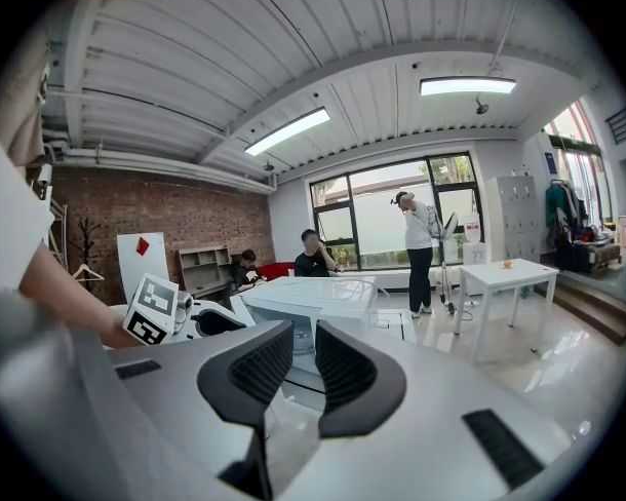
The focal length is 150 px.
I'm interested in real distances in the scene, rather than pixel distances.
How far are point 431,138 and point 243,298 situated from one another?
3618 millimetres

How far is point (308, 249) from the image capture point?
6.459ft

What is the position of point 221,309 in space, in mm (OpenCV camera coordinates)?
(-185, 121, 277)

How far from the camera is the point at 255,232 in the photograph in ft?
11.439

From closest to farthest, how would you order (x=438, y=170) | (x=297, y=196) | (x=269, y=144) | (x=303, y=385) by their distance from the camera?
1. (x=303, y=385)
2. (x=269, y=144)
3. (x=438, y=170)
4. (x=297, y=196)

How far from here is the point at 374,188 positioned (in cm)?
304.1

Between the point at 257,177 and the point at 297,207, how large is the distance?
4.263ft

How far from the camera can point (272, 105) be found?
127.5 centimetres

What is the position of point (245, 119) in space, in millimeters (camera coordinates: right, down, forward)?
(-823, -1612, 1461)

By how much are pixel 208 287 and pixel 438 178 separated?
14.935 ft

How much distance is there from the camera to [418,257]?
1.721 metres

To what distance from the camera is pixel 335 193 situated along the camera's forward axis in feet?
11.213

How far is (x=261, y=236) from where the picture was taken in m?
3.648

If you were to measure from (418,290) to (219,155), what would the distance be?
380.3cm

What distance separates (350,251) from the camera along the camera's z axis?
3411mm

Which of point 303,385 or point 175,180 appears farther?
point 175,180

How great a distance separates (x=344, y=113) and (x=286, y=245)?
9.877 ft

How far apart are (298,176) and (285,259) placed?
205.8cm

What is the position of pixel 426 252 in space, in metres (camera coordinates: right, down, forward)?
(1.386, 0.028, 1.665)

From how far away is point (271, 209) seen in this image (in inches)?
154.90

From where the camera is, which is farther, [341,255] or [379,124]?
[341,255]

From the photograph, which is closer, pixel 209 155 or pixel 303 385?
pixel 303 385

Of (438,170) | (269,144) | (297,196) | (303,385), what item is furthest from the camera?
(297,196)
